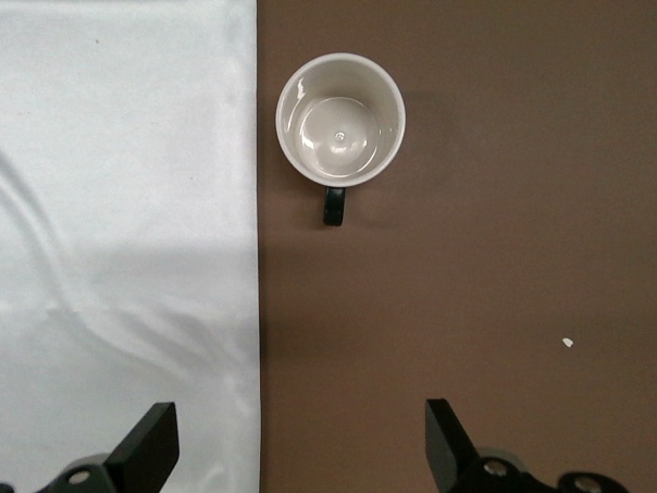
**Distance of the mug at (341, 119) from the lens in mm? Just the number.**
387

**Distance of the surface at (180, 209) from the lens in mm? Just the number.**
402

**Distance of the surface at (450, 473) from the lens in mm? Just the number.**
116

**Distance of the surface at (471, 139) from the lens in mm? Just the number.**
388

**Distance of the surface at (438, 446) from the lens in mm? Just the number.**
129

